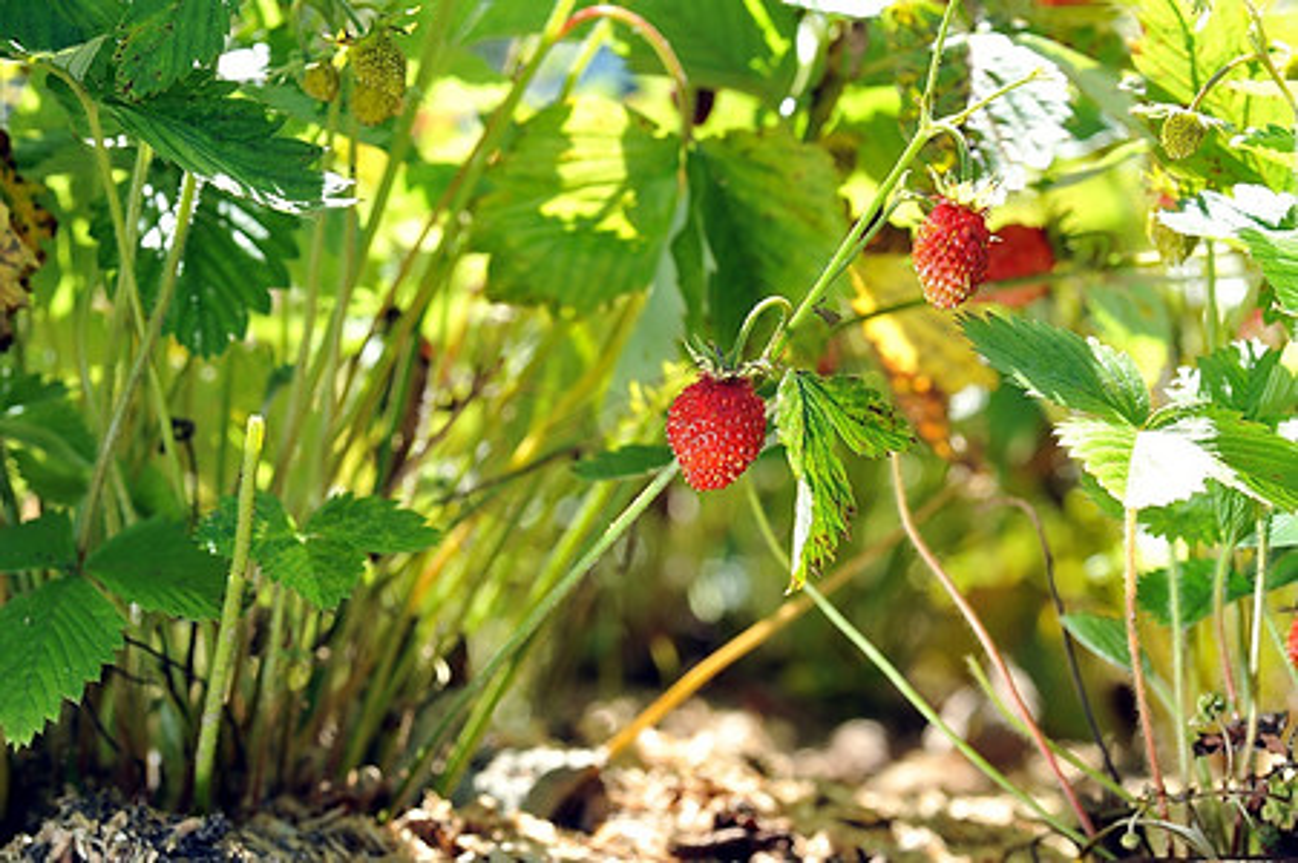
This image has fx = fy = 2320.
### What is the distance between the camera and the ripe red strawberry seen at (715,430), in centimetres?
30.0 cm.

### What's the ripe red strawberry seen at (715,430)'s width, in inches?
0.5 in.

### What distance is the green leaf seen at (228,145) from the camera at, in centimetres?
31.3 cm.

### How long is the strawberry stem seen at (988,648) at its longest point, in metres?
0.064 m.

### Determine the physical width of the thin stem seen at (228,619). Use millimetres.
2 mm.

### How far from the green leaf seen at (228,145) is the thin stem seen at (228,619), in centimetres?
6.6 cm.

